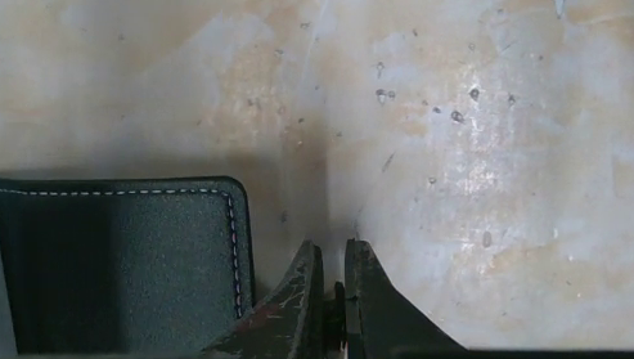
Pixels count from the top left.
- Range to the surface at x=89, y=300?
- Around 15.8 cm.
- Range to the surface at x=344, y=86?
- Around 14.7 cm.
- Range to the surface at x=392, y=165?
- Around 15.0 cm.
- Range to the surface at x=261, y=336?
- Around 8.4 cm.
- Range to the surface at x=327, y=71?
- Around 14.6 cm.
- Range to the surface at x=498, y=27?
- Around 14.2 cm.
